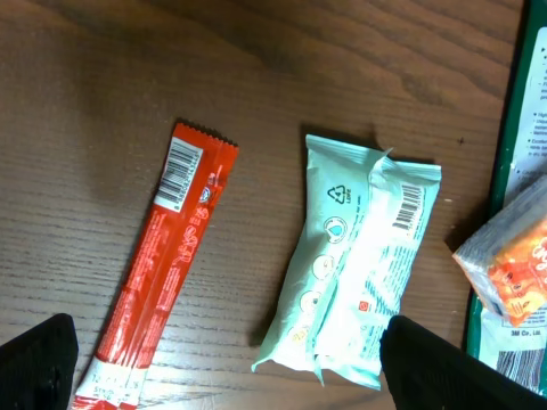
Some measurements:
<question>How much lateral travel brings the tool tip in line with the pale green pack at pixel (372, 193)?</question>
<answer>right by 7.3cm</answer>
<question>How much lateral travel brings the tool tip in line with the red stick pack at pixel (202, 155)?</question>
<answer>left by 1.1cm</answer>
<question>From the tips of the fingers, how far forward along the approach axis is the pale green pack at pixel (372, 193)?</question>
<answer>9.6cm</answer>
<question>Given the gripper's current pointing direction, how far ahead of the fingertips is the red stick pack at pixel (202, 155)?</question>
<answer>10.1cm</answer>
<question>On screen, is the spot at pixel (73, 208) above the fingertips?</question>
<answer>yes</answer>
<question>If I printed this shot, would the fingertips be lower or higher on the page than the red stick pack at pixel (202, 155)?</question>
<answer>lower</answer>
